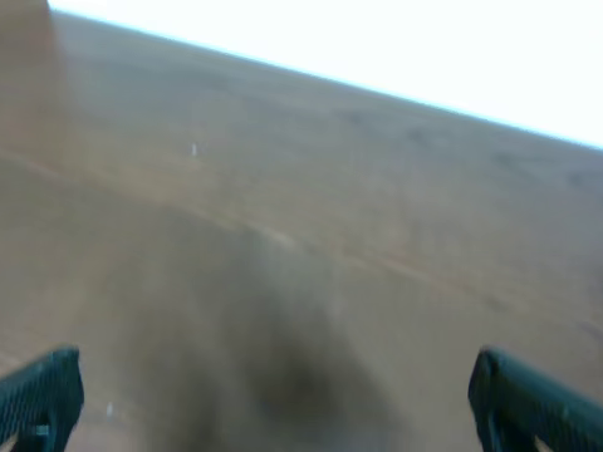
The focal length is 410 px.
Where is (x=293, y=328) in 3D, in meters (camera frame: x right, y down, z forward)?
(-0.007, 0.077, 0.308)

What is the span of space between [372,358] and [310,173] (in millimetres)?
212

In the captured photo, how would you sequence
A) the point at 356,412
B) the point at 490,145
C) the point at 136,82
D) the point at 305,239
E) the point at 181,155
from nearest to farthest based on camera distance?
1. the point at 356,412
2. the point at 305,239
3. the point at 181,155
4. the point at 136,82
5. the point at 490,145

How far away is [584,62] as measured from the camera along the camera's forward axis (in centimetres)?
52.7

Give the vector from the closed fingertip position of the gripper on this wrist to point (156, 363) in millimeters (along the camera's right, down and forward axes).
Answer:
(-90, 59, 173)

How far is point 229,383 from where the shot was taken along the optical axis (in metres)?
0.269

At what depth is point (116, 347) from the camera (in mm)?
269

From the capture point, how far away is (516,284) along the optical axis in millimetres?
385

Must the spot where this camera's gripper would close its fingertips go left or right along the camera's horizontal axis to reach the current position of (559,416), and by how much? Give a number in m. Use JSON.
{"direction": "right", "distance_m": 0.052}

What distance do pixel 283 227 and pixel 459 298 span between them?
16.5 cm

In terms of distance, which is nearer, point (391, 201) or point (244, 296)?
point (244, 296)

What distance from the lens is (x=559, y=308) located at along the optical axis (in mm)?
375

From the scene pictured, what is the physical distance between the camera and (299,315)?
31.6 cm

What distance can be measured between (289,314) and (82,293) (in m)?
0.157

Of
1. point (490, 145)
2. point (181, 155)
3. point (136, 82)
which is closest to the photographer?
point (181, 155)

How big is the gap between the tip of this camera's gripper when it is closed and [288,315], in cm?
22.2

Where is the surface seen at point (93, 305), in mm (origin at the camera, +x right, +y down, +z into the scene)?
(-152, 58, 287)

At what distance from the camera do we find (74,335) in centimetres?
26.9

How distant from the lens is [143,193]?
0.375 m

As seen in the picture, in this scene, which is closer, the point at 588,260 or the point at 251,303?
the point at 251,303

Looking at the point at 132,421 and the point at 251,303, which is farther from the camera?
the point at 251,303

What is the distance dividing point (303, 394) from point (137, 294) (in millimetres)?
142

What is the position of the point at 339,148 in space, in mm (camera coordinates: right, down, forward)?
(44, -91, 487)

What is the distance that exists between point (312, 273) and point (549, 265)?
0.239 meters

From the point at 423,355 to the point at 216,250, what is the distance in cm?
18.4

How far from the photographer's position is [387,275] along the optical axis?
0.363 meters

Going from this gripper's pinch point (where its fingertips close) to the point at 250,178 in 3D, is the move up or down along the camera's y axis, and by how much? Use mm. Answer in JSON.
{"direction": "up", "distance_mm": 82}
